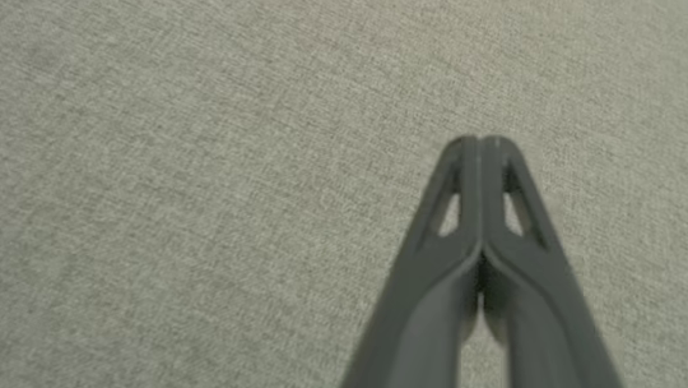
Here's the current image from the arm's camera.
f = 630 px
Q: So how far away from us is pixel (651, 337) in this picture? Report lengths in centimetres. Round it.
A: 19 cm
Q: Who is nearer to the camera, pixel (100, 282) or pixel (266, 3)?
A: pixel (100, 282)
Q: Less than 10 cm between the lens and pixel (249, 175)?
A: nope
